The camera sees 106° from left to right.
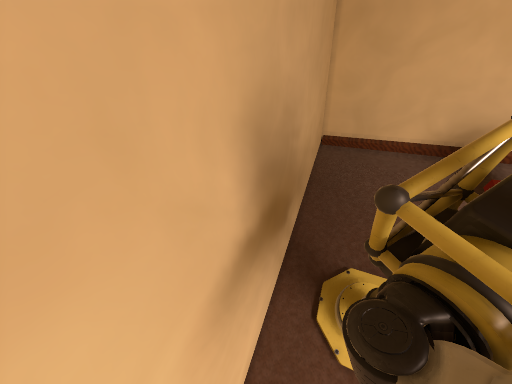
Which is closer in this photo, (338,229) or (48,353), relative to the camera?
(48,353)

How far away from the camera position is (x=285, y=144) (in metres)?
0.945

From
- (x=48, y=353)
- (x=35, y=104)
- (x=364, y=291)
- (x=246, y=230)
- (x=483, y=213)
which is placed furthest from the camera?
(x=364, y=291)

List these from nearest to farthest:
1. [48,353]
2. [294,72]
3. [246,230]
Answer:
[48,353], [246,230], [294,72]

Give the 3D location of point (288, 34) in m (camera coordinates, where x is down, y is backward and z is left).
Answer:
(-0.561, -0.693, -0.116)

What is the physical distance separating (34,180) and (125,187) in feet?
0.278

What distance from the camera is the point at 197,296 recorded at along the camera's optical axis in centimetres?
47.6

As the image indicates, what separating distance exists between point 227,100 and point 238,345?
1004 millimetres

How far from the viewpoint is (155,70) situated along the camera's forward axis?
26.3 cm

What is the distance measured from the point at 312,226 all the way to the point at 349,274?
0.466 meters

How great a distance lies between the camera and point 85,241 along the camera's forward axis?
0.226 meters

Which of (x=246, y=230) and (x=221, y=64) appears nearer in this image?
(x=221, y=64)

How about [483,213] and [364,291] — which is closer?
[483,213]

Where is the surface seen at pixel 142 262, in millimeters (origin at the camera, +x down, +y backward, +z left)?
(111, -306, 178)

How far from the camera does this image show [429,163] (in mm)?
1956

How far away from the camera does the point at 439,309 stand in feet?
0.974

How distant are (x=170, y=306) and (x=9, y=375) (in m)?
0.218

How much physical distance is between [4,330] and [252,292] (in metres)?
0.848

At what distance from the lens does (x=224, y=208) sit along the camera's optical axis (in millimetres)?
513

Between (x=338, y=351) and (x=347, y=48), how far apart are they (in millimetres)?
2250

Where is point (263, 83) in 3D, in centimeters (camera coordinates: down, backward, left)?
(-32.5, -58.3, -2.2)

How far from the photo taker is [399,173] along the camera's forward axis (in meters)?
1.933

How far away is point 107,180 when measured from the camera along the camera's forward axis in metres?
0.235
